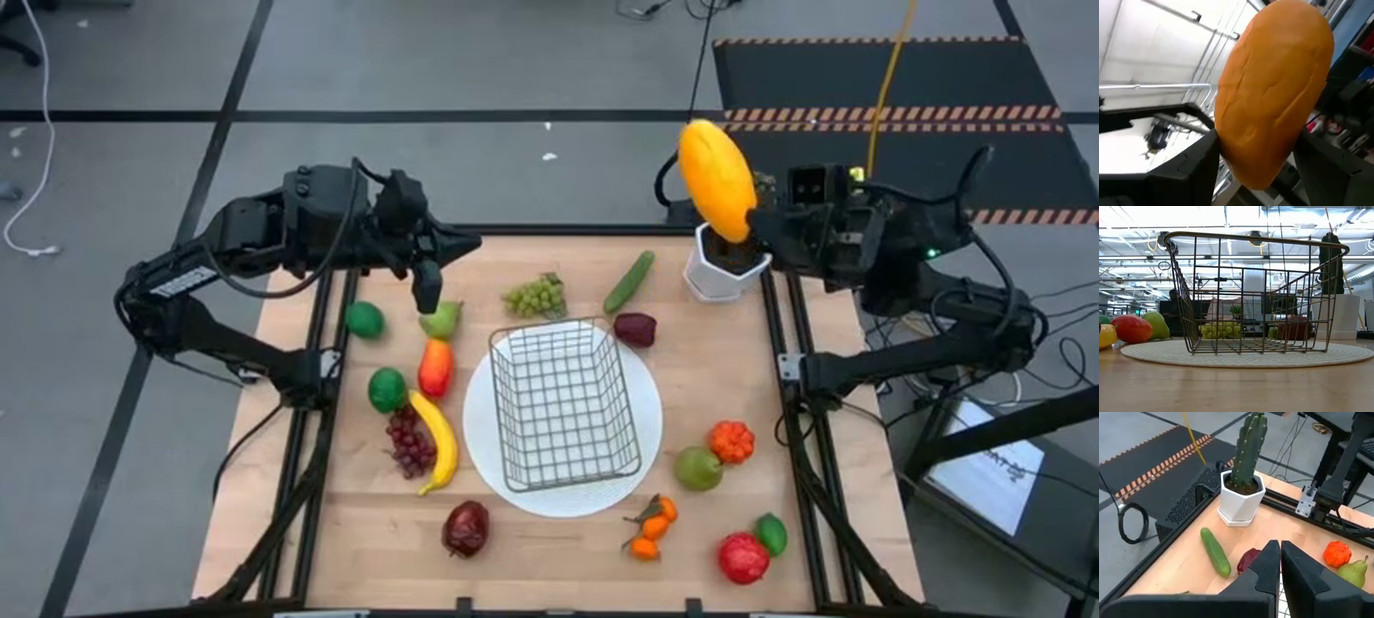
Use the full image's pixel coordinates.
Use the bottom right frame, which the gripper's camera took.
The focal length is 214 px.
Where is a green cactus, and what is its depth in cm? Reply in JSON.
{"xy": [1242, 480], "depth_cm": 60.6}
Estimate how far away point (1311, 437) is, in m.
3.423
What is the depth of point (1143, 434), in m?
2.563
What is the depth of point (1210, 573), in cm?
56.0
